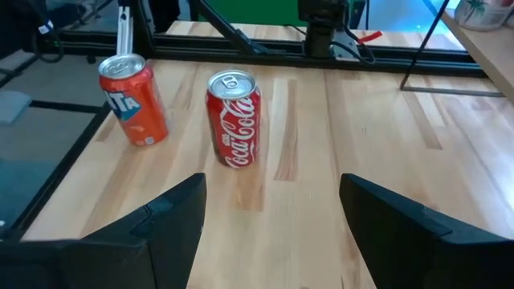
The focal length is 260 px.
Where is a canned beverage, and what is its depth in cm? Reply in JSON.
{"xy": [127, 83], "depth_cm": 31.1}
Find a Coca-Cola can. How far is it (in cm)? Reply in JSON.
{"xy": [233, 99], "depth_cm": 27.9}
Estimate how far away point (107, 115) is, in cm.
44.0
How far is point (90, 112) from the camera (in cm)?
173.1
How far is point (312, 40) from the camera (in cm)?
50.7
